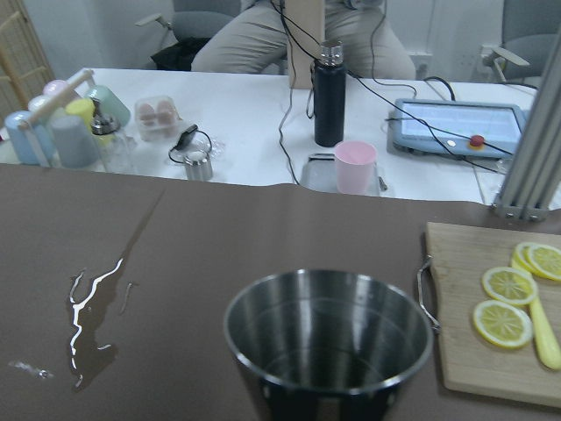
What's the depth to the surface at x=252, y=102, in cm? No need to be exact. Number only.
115
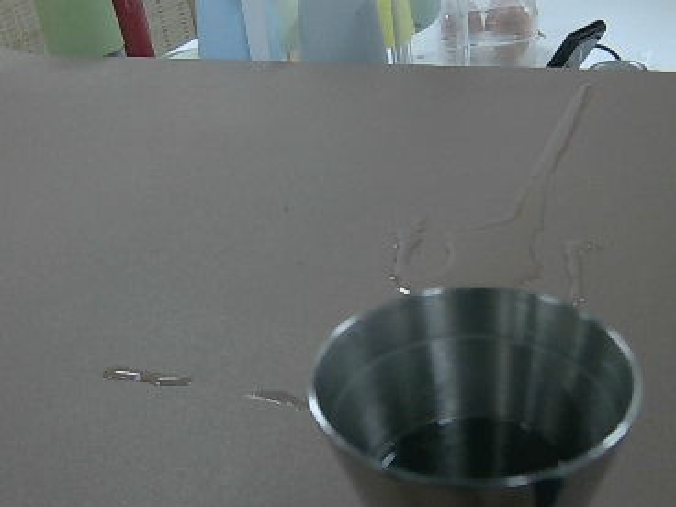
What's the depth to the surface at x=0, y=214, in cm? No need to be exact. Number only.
49
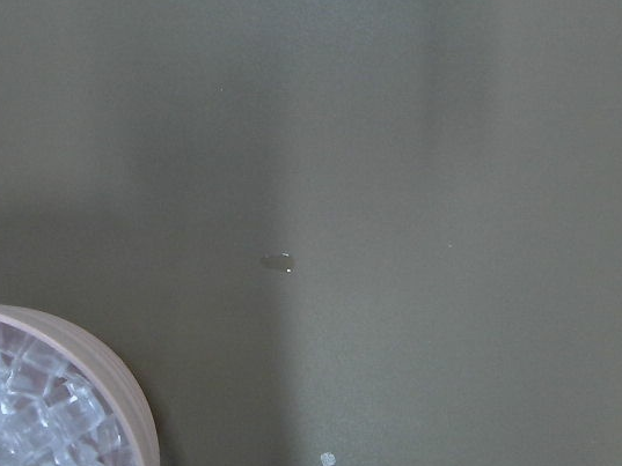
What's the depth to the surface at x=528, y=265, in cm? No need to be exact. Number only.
34
